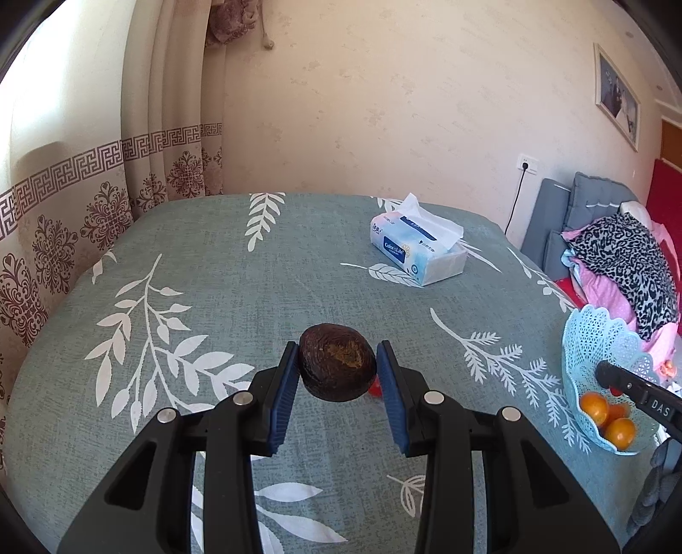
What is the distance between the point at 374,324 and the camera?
27.2 centimetres

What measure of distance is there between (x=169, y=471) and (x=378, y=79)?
119.4cm

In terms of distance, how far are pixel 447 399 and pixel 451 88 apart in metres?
1.286

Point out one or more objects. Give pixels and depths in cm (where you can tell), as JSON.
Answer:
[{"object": "desk", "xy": [213, 264], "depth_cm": 32.5}, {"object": "dark brown wrinkled fruit", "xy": [337, 362], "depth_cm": 11.1}, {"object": "little red fruit", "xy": [375, 388]}]

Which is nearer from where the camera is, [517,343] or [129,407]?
[129,407]

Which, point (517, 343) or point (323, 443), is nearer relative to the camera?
point (323, 443)

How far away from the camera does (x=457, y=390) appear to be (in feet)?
0.695

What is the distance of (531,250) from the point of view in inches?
51.36

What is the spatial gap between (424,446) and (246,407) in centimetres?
5.5

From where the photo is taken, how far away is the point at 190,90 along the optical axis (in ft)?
1.557

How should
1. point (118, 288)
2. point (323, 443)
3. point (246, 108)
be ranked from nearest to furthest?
point (323, 443), point (118, 288), point (246, 108)

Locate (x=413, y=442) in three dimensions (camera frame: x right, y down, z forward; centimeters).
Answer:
(2.2, 4.6, 6.3)

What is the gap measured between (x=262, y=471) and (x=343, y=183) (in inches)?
43.08

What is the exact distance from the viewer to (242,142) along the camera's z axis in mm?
916

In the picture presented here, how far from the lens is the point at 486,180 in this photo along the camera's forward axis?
1.132m

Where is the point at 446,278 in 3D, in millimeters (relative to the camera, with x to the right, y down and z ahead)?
(153, -3, 349)

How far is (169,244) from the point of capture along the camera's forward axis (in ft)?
1.136

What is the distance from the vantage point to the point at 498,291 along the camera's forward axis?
1.117 ft
